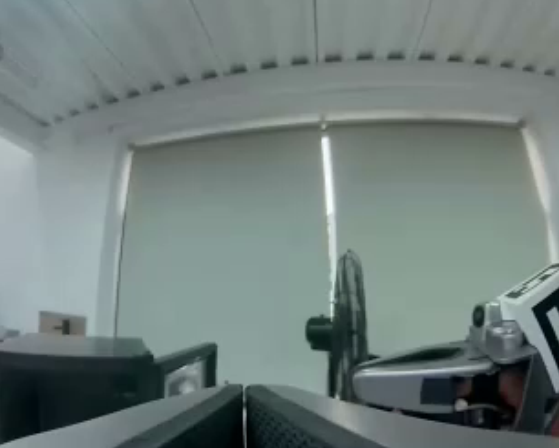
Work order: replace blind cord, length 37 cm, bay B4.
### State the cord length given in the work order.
The cord length given is 37 cm.

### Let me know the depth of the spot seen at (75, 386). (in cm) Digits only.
48.4

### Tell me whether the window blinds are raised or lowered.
Lowered

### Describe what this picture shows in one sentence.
A low, wide-angle view of a white room with a corrugated ceiling, drawn pale blinds, a black fan, and some grey and black equipment along the bottom.

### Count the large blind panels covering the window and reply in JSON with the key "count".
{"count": 2}

